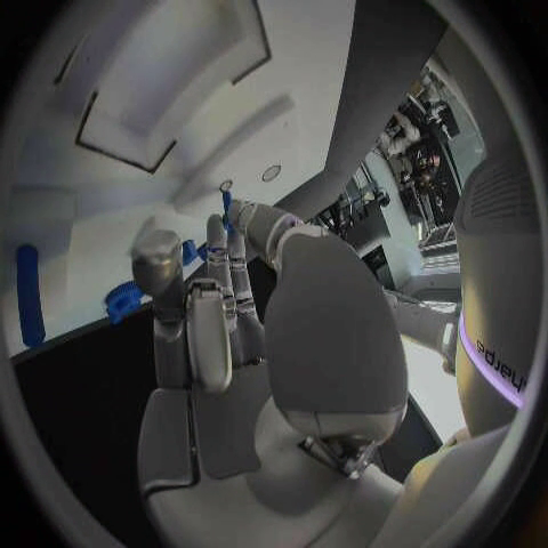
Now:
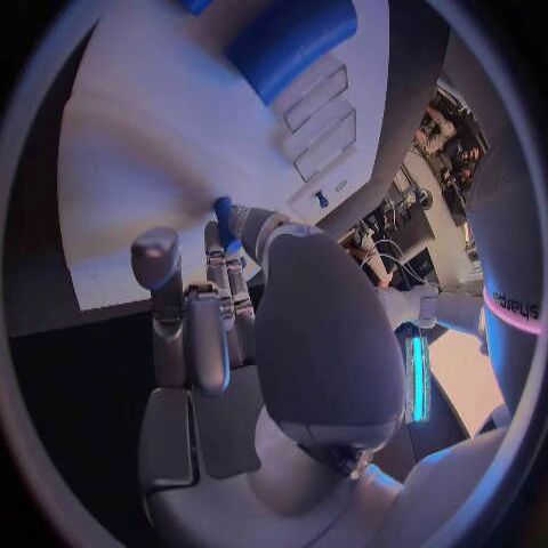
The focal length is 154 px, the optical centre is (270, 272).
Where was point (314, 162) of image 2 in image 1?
[164, 123]
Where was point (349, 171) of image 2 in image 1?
[289, 151]
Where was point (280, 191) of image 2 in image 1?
[139, 192]
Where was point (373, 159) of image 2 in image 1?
[331, 138]
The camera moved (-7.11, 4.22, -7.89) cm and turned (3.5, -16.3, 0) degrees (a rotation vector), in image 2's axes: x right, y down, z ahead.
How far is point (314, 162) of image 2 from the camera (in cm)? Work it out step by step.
Match in image 1: (164, 123)
Lens distortion: too large to triangulate
Depth by eye ≈ 13.2 cm
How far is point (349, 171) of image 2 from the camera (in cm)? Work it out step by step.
Match in image 1: (289, 151)
Lens distortion: too large to triangulate
Depth by eye ≈ 20.7 cm
